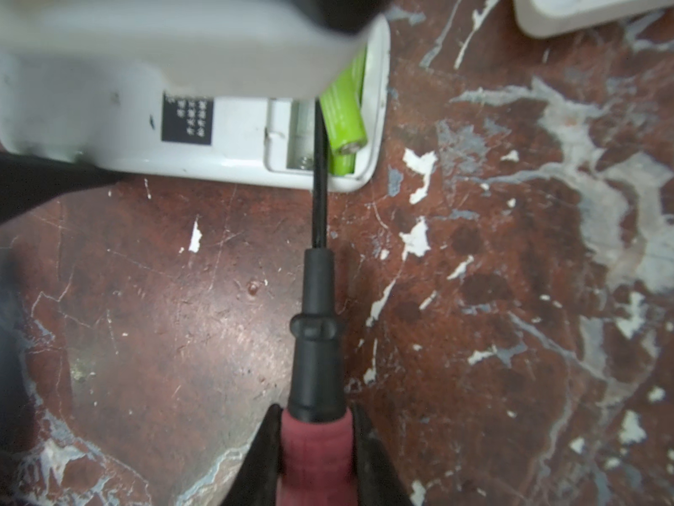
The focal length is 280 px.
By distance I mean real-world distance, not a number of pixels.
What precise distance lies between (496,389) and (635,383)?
0.126ft

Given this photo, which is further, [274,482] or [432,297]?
[432,297]

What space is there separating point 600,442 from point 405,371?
0.199 ft

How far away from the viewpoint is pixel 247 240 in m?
0.106

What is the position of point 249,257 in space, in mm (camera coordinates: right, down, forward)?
(-34, 2, 106)

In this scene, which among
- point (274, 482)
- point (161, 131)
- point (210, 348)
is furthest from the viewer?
point (210, 348)

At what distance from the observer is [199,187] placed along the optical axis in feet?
0.356

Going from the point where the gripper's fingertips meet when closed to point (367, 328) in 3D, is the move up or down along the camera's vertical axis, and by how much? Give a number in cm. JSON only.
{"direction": "up", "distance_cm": 2.6}

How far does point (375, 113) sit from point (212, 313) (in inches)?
3.55

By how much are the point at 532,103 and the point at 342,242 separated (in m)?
0.073

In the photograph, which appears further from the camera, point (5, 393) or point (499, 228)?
point (5, 393)

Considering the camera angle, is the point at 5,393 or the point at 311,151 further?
the point at 5,393

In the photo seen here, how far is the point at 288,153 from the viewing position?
0.091 m

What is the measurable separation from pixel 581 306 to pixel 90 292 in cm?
18.3

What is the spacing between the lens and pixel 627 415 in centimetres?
9.4

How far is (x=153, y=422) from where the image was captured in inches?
4.36

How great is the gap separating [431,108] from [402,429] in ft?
0.338

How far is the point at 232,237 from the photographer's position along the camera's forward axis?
10.7 centimetres

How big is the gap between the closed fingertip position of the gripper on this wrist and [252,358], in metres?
0.030

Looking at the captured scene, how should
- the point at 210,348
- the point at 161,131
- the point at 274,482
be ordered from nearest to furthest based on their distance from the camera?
the point at 274,482 < the point at 161,131 < the point at 210,348

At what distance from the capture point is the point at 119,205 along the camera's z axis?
0.368ft

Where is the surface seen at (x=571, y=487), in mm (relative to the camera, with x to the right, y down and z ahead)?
(73, 69, 96)

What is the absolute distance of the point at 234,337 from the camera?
10.7cm

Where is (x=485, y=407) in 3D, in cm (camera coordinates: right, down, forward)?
(4.9, 4.8, 9.8)

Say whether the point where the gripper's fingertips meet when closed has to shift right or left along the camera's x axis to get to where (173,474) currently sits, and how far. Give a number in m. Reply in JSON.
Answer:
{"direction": "left", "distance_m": 0.057}

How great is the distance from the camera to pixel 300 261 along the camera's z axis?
0.104 m

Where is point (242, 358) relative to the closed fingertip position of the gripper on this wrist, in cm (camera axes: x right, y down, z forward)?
(-2.7, -1.3, 1.3)
